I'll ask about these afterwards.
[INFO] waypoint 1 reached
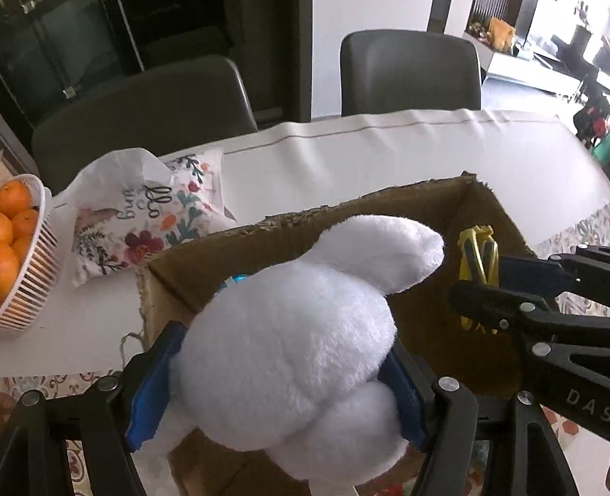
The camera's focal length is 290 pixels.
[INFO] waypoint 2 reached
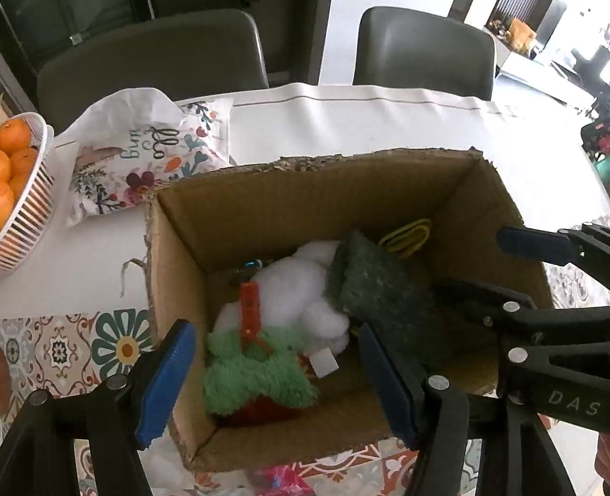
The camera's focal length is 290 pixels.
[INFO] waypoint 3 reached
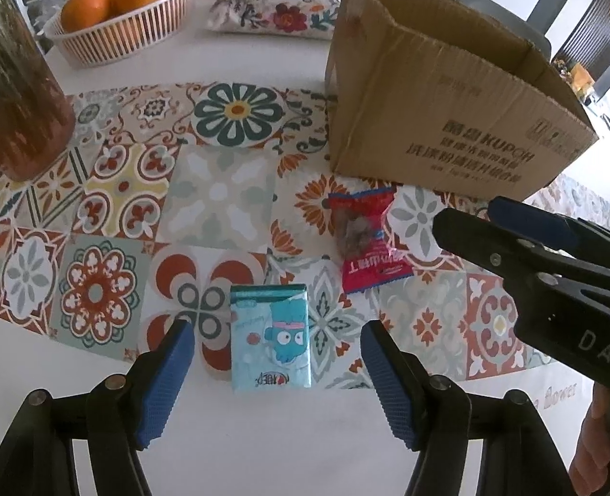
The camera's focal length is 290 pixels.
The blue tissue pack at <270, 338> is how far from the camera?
Relative to the camera, the blue tissue pack at <270, 338> sits at a depth of 183 mm.
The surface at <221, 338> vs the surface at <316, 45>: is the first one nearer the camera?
yes
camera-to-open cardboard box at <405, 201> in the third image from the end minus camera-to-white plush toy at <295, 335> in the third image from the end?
Subtracting the depth of the white plush toy at <295, 335> in the third image from the end from that of the open cardboard box at <405, 201> in the third image from the end gives 103 mm.
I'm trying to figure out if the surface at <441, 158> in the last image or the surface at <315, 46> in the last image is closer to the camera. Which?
Measured from the camera, the closer of the surface at <441, 158> in the last image and the surface at <315, 46> in the last image is the surface at <441, 158> in the last image.
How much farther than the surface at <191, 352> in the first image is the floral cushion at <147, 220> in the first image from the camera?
The distance from the camera to the floral cushion at <147, 220> in the first image exceeds that to the surface at <191, 352> in the first image by 190 mm.
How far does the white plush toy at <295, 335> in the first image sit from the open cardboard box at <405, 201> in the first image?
A straight line from the open cardboard box at <405, 201> in the first image to the white plush toy at <295, 335> in the first image would be 135 mm long.
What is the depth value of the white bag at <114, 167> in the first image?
The camera is separated from the white bag at <114, 167> in the first image by 243 mm.
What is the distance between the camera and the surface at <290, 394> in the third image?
The surface at <290, 394> in the third image is at a depth of 199 mm.
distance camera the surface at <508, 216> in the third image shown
The surface at <508, 216> in the third image shown is at a depth of 145 mm.
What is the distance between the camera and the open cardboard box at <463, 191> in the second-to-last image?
The photo places the open cardboard box at <463, 191> in the second-to-last image at a depth of 219 mm.
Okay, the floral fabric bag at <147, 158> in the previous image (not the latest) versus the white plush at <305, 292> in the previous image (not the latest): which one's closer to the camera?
Checking the floral fabric bag at <147, 158> in the previous image (not the latest) against the white plush at <305, 292> in the previous image (not the latest), the one with less depth is the white plush.
